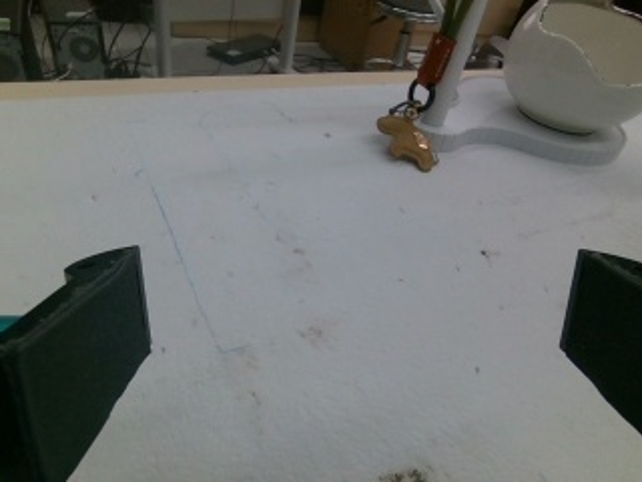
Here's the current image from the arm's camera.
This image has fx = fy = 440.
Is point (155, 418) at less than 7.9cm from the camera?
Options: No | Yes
No

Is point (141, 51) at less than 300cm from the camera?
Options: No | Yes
Yes

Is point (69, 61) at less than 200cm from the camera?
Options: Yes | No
Yes

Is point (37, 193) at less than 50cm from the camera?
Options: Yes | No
Yes

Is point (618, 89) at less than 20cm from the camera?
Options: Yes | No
No

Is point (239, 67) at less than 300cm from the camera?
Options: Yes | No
Yes

